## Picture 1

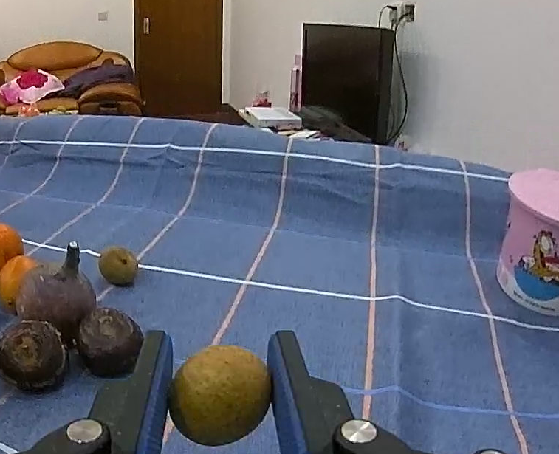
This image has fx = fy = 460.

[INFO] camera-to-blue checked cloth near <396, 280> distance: 332 mm.
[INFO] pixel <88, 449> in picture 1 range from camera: 67 mm.
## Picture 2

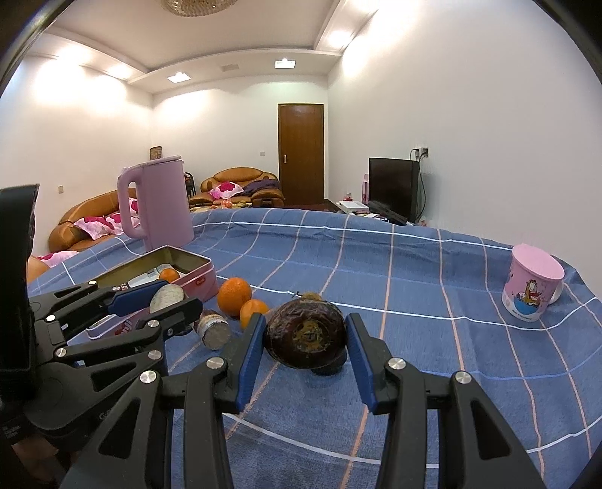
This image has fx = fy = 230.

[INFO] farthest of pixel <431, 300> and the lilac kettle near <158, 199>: The lilac kettle near <158, 199>.
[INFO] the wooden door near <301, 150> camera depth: 4102 mm.
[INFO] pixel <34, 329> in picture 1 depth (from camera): 207 mm.
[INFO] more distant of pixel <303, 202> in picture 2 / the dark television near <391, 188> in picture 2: Pixel <303, 202> in picture 2.
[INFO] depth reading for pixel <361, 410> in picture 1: 211 mm.
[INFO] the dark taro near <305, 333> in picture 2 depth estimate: 107 mm.
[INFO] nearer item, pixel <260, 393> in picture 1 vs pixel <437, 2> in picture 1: Pixel <260, 393> in picture 1.
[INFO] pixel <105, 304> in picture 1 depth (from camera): 281 mm.
